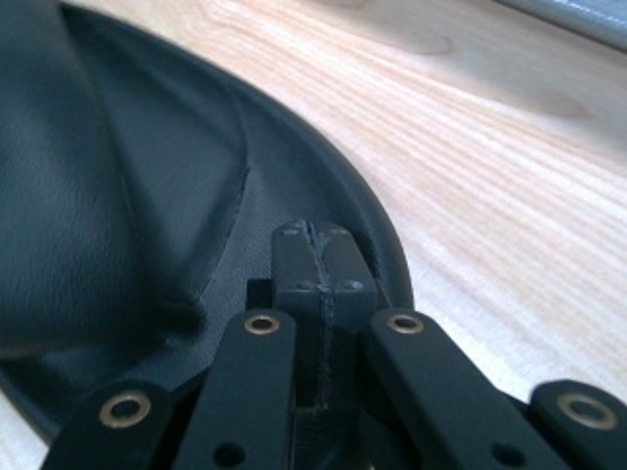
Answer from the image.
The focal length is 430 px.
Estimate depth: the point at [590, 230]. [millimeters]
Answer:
129 millimeters
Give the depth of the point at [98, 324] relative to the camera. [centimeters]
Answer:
10.0 centimeters
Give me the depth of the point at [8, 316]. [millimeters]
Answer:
98 millimeters
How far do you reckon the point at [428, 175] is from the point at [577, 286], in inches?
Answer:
2.0 inches
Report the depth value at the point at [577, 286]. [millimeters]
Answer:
122 millimeters
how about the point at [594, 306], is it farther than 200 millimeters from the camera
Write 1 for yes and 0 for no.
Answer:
0
